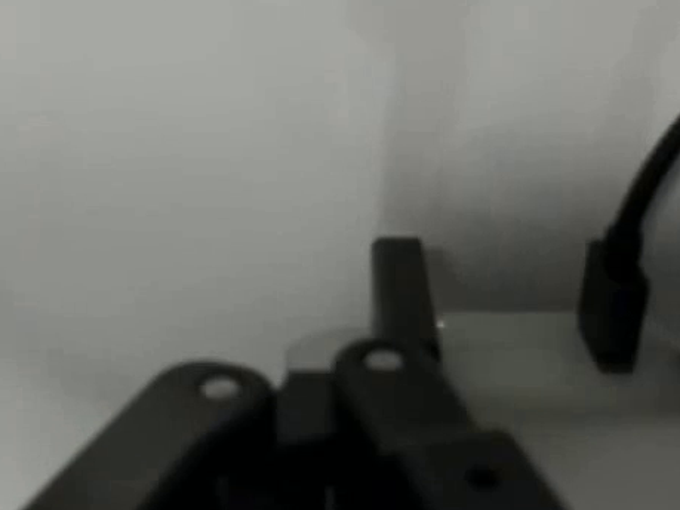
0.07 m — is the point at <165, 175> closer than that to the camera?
no
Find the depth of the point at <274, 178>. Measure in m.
0.181 m
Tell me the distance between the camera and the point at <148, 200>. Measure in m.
0.185 m
